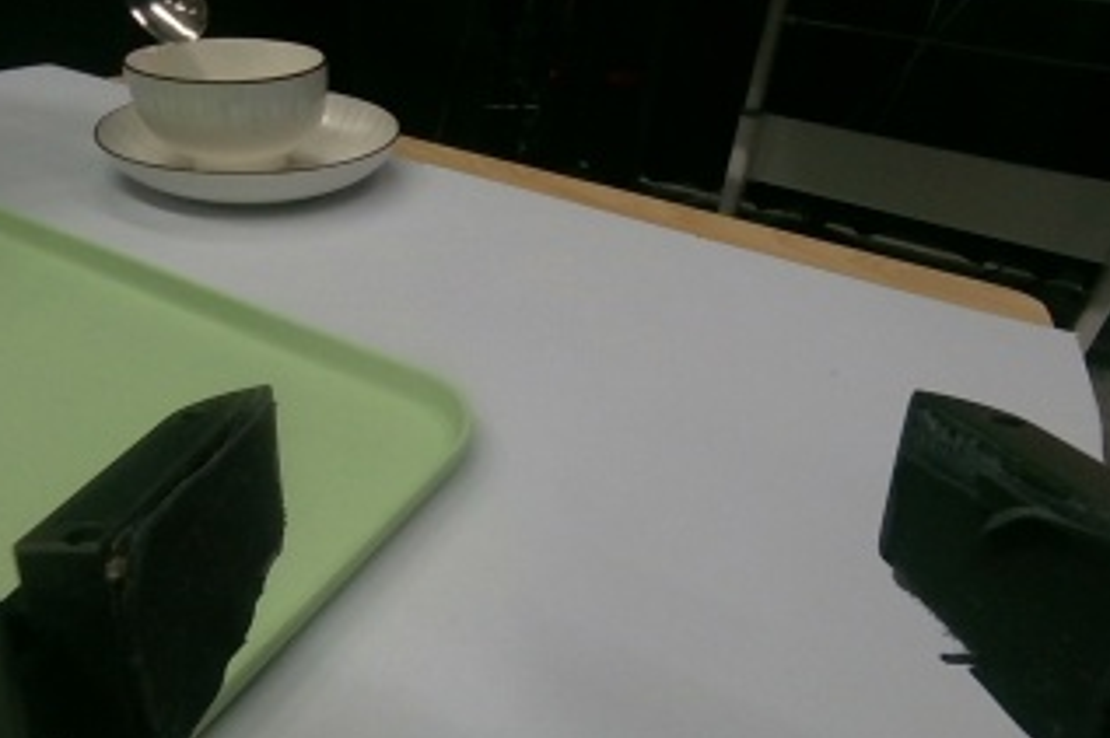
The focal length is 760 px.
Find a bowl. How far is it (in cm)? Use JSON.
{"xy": [225, 92], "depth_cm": 39.7}
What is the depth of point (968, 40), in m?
1.500
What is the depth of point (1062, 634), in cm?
6.9
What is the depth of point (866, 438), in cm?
29.9
